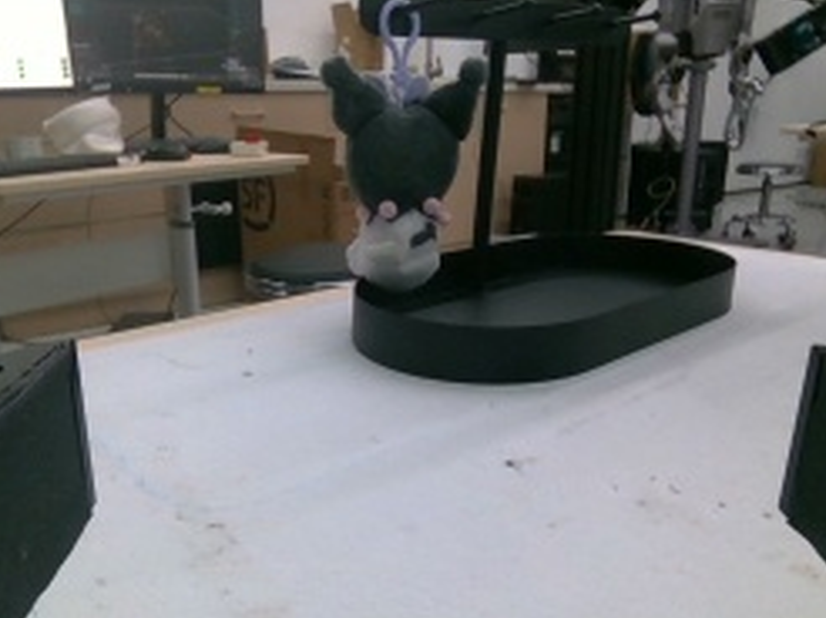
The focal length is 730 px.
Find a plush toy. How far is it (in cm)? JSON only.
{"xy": [404, 125], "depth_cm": 40.1}
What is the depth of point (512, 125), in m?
3.33
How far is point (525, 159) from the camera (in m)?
3.43
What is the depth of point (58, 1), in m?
1.63
